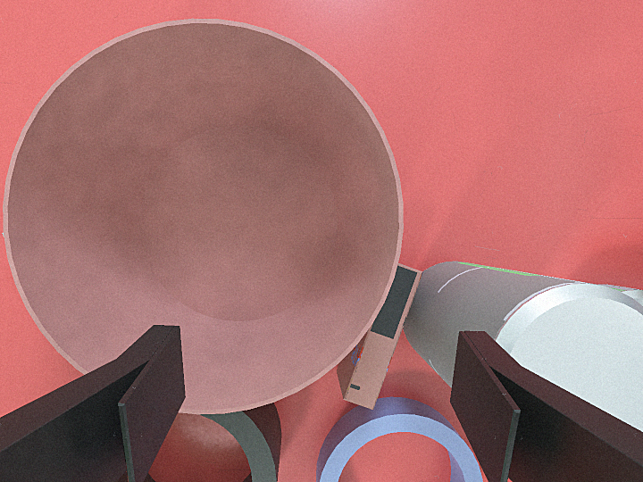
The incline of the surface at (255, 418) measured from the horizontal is 89°.
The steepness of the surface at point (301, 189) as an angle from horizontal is 0°.
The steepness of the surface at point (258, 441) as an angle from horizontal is 0°.
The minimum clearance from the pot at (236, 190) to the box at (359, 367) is 1.1 centimeters.
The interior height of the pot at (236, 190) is 8.1 centimeters.
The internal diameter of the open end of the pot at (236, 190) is 15.5 centimeters.
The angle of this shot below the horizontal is 87°.
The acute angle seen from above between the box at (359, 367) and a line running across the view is 70°.
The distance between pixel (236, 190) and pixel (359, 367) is 12.4 centimeters.
